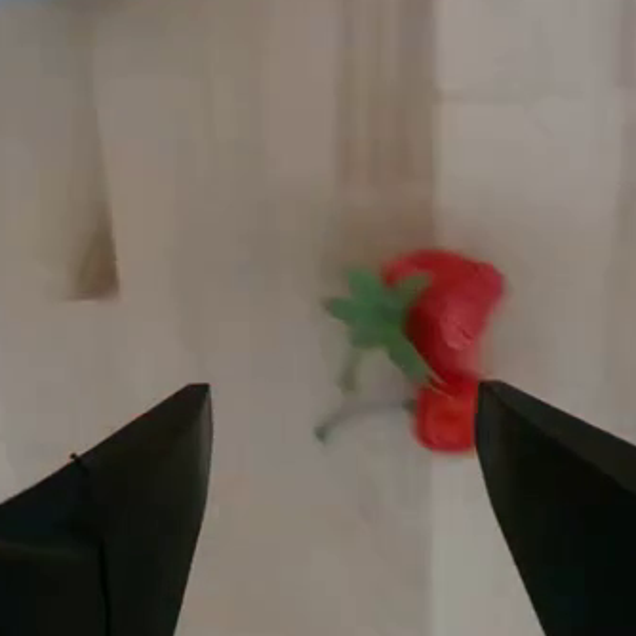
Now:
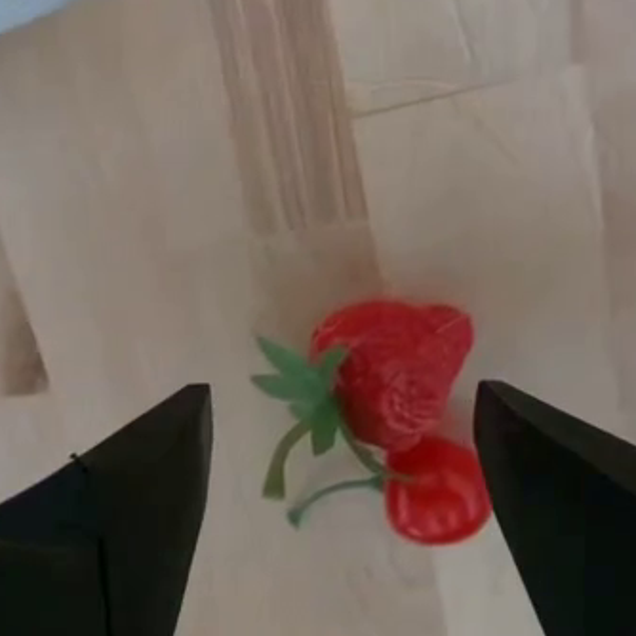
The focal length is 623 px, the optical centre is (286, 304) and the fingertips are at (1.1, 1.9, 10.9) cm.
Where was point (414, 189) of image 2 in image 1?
[477, 166]
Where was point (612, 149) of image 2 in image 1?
[633, 158]
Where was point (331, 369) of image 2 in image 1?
[401, 294]
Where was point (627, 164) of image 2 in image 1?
out of view
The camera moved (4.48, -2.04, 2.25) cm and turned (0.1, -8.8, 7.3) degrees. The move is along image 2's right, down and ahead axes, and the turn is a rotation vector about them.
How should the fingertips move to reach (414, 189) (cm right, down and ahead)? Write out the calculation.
Match in image 1: (477, 166)
Lens distortion: small
Corrected for the turn = (477, 166) rotated by (-0.1, 8.8, -7.3) degrees = (567, 128)
Disparity in x = 567 - 414 = 153 px
Pixels from centre = 567 - 286 = 281 px
Depth = (focal length · move right - pixels from centre · move ahead) / disparity = (623 · 4.48 - 281 · 2.25) / 153 = (2791.04 - 632.25) / 153 = 2158.79 / 153 = 14.1 cm
Right of the camera = (x - centre x) · depth / focal length = (414 - 286) · 14.1 / 623 = 2.9 cm
Down from the camera = (y - centre y) · depth / focal length = (189 - 304) · 14.1 / 623 = -2.6 cm
Offset = (right, down, depth) - fingertips = (2.9, -2.6, 14.1) - (1.1, 1.9, 10.9) = (1.8, -4.5, 3.2) cm
Between the fingers? no
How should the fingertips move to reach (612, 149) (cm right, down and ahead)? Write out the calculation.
Match in image 1: (633, 158)
Lens distortion: small
Corrected for the turn = (633, 158) rotated by (-0.1, 8.8, -7.3) degrees = (746, 90)
Disparity in x = 746 - 612 = 134 px
Pixels from centre = 746 - 286 = 460 px
Depth = (focal length · move right - pixels from centre · move ahead) / disparity = (623 · 4.48 - 460 · 2.25) / 134 = (2791.04 - 1035) / 134 = 1756.04 / 134 = 13.1 cm
Right of the camera = (x - centre x) · depth / focal length = (612 - 286) · 13.1 / 623 = 6.9 cm
Down from the camera = (y - centre y) · depth / focal length = (149 - 304) · 13.1 / 623 = -3.3 cm
Offset = (right, down, depth) - fingertips = (6.9, -3.3, 13.1) - (1.1, 1.9, 10.9) = (5.8, -5.2, 2.2) cm
Between the fingers? no
